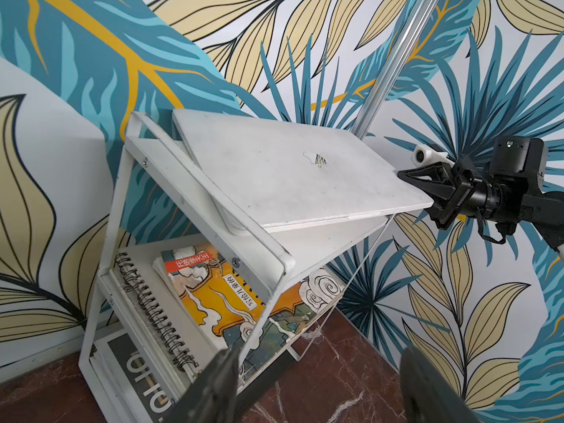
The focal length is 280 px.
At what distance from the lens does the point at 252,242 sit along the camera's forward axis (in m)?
0.226

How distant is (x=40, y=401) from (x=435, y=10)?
0.943 metres

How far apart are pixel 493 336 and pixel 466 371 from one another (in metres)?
0.110

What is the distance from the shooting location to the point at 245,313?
14.01 inches

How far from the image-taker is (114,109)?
339mm

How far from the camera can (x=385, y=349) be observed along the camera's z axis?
759 mm

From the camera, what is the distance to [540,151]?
0.360 metres

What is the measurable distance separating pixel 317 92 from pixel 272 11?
0.190m

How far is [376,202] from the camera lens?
1.039 feet

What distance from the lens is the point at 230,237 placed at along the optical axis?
223 mm

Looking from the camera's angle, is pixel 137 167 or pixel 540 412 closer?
pixel 137 167

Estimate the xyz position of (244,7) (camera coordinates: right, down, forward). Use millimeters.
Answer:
(-47, -249, 365)

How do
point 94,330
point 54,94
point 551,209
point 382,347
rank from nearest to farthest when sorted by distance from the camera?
point 54,94 → point 551,209 → point 94,330 → point 382,347

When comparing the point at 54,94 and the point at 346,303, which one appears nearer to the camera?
the point at 54,94

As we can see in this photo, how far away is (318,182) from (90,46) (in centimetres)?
25.6

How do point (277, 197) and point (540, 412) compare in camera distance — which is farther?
point (540, 412)

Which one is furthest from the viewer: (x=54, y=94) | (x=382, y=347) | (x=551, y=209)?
(x=382, y=347)

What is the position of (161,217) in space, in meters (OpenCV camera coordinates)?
(-0.188, 0.008, 0.477)

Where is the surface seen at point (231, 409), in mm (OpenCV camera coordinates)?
(-15, 59, 95)

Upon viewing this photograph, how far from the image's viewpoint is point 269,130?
38.0 centimetres

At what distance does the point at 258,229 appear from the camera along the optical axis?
0.203 meters

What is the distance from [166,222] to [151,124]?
24.9 centimetres

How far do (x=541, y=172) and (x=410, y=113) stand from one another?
339mm
